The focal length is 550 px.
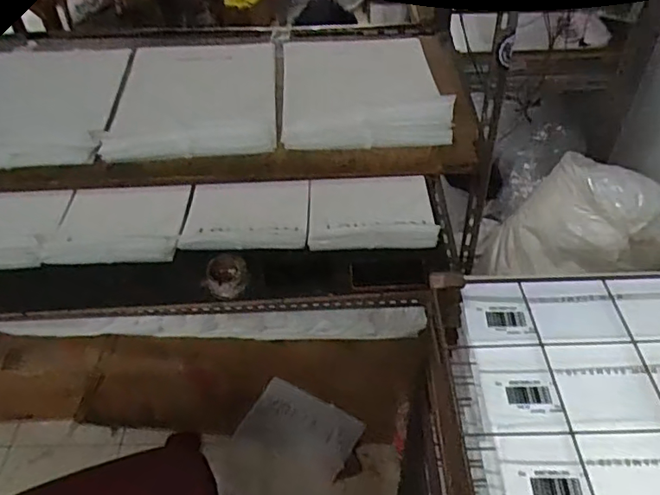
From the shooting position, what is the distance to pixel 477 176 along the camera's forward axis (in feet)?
3.35

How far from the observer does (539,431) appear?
56.3 centimetres

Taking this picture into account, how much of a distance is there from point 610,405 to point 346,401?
3.977ft

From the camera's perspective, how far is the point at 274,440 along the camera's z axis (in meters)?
1.48

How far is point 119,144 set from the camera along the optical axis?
101.8 centimetres

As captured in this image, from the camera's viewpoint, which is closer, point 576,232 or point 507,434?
point 507,434

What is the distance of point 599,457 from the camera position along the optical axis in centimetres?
55.7

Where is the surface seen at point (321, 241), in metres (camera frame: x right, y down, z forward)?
(-0.021, -0.014, 1.331)

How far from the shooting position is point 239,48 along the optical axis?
4.207 ft

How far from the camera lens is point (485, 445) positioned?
573 mm

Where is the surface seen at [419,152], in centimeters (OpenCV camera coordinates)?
(16.1, -17.1, 100.1)

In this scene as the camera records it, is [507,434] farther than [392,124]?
No

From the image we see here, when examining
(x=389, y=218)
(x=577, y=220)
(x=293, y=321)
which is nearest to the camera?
(x=577, y=220)

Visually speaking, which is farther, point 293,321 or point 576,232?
point 293,321

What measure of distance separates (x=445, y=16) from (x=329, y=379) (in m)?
1.09

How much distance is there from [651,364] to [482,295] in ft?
0.65

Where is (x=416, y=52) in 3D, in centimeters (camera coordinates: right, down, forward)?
(19.3, -43.6, 123.9)

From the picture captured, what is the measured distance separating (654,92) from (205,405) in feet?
4.99

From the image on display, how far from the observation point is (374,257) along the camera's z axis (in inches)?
51.24

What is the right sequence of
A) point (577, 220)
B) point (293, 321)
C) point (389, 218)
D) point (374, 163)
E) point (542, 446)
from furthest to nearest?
point (293, 321)
point (389, 218)
point (577, 220)
point (374, 163)
point (542, 446)

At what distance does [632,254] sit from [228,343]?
3.527 ft

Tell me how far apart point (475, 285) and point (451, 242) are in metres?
0.70

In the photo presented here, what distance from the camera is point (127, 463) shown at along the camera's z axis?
1.08 meters
